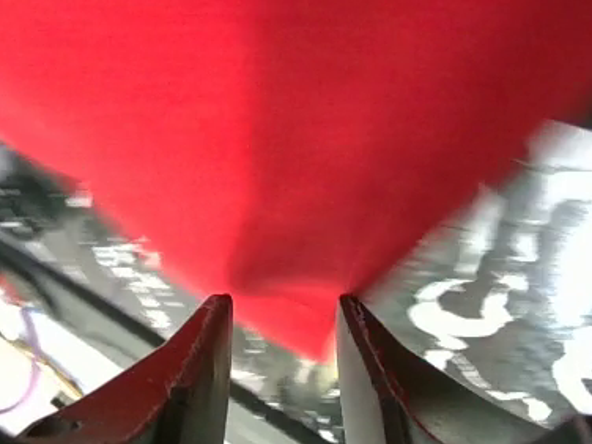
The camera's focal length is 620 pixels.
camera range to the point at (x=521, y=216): 125 mm
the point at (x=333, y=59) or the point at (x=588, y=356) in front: the point at (x=333, y=59)
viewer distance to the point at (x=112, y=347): 502 mm
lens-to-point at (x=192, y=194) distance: 172 mm
